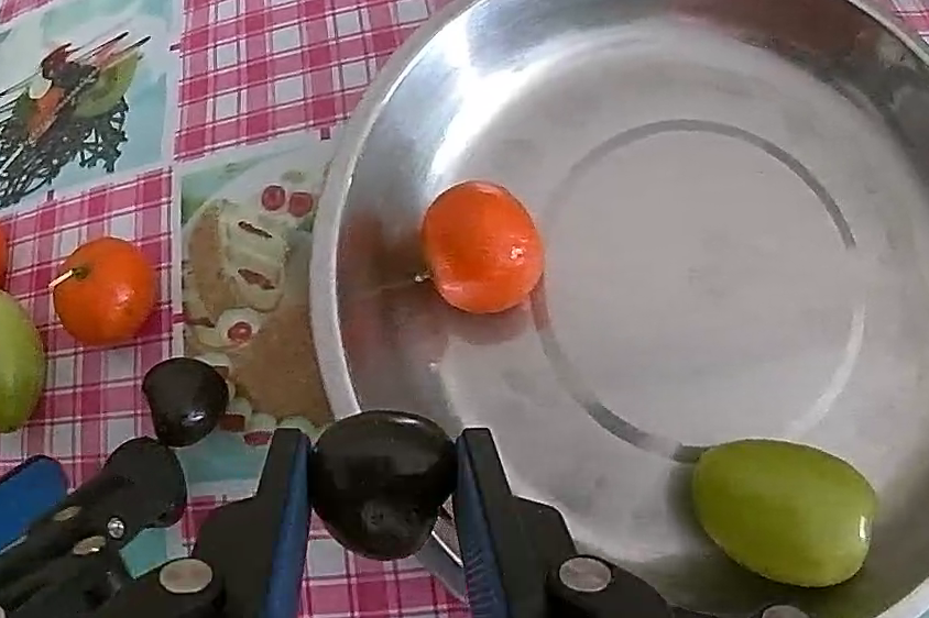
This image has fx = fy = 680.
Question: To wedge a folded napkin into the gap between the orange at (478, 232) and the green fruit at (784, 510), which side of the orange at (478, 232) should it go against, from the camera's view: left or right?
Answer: right

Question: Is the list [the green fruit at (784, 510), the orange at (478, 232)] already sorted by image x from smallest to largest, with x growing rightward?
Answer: no

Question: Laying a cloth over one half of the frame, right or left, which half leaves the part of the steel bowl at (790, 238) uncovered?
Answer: left

